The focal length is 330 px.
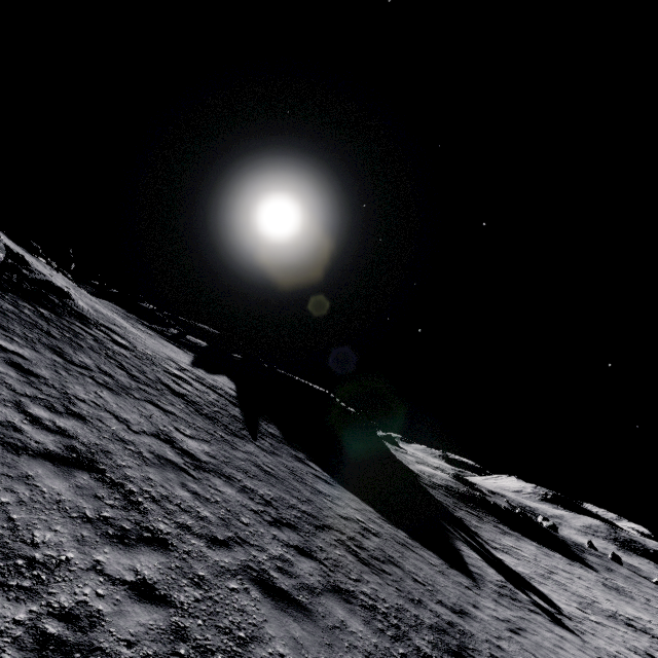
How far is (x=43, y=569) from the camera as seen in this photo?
386 centimetres

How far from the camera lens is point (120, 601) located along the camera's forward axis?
4004 mm

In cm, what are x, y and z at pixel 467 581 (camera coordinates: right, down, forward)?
(524, 956, 1246)

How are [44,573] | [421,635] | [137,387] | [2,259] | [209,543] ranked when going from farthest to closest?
1. [2,259]
2. [137,387]
3. [421,635]
4. [209,543]
5. [44,573]

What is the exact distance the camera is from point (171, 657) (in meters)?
3.72

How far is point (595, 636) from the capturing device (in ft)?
45.4

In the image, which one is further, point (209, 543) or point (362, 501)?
point (362, 501)

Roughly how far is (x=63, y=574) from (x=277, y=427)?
1677 centimetres

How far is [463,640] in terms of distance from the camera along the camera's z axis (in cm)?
791

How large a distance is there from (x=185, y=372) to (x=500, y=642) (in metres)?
18.7

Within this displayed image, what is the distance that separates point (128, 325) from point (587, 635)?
103 feet

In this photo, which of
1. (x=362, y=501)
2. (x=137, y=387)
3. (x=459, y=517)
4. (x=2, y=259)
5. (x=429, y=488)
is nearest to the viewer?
(x=137, y=387)

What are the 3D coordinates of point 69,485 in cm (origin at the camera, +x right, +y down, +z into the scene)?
(-426, 257, 540)

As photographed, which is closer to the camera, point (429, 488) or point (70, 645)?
point (70, 645)

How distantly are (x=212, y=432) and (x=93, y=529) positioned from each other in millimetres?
7567

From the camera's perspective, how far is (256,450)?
13.2 m

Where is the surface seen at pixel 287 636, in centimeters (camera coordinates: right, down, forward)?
(-63, 463, 495)

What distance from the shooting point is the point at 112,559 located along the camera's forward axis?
451cm

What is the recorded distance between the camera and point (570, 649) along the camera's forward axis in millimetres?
10953

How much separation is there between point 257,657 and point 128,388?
9803mm

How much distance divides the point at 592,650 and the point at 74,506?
57.9ft

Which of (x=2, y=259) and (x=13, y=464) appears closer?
(x=13, y=464)

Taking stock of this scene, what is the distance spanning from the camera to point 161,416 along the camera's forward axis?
1083 cm
